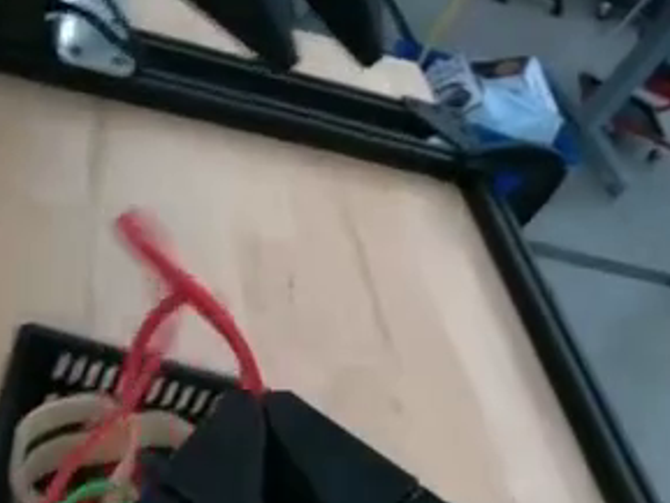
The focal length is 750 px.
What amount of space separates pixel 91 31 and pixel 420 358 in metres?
0.31

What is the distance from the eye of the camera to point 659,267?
2.68 m

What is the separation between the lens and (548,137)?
2.48 m

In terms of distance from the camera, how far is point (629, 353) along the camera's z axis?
2.26 meters

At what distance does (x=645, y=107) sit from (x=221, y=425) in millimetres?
3442

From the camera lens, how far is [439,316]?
510 mm

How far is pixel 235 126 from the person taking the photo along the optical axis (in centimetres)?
55.3

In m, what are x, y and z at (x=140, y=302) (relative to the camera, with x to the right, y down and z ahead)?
(-0.105, 0.027, 0.396)

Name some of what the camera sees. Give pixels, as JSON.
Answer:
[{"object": "red rubber band", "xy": [177, 323]}]

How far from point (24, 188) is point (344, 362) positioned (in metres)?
0.21

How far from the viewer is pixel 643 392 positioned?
7.076ft

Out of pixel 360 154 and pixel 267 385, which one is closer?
pixel 267 385

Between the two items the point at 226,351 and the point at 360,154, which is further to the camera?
the point at 360,154

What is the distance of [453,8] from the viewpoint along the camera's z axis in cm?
342.7

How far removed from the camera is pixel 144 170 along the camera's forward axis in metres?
0.48

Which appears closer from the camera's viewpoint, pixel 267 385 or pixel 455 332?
pixel 267 385

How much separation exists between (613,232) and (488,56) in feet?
3.08

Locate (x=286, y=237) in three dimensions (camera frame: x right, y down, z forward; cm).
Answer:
(-3.3, -0.9, 49.4)
